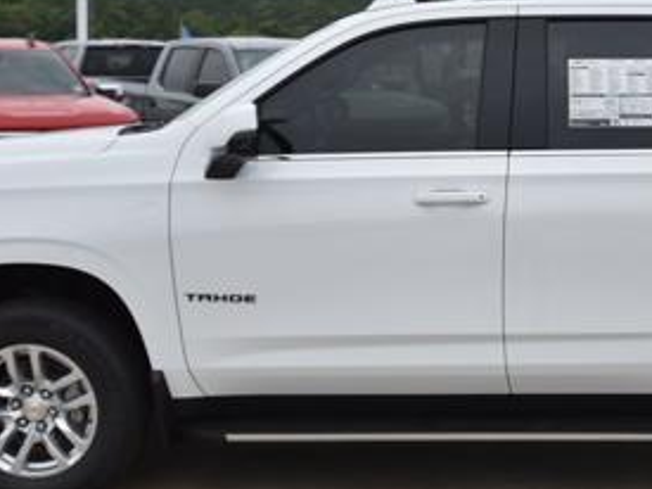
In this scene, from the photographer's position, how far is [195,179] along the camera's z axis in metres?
5.46

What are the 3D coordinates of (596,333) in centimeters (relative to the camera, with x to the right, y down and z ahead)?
(96, 32, 531)

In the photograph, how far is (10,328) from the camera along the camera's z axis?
5.59 m

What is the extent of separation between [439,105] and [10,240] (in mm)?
1614

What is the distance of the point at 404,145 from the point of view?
214 inches

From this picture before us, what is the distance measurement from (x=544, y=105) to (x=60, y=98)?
313 inches

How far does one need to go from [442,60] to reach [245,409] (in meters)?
1.46

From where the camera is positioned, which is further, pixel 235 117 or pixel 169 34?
pixel 169 34

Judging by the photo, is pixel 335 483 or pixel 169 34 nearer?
pixel 335 483

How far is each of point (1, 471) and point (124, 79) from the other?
730 inches

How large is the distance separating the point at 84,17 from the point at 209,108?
112ft

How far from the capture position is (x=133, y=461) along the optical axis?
5.72 metres

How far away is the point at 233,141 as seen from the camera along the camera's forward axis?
5363 millimetres

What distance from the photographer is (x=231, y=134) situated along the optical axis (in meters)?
5.38

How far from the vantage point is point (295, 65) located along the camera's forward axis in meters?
5.53

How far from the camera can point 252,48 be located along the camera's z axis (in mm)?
15868

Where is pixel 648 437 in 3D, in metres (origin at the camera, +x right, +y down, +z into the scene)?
(1.15, 0.69, 5.32)

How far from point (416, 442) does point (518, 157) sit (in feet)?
4.21

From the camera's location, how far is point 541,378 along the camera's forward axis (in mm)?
5368

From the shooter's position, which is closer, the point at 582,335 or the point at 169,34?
the point at 582,335

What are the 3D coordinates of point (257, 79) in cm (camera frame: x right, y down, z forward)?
(-25, -60, 558)
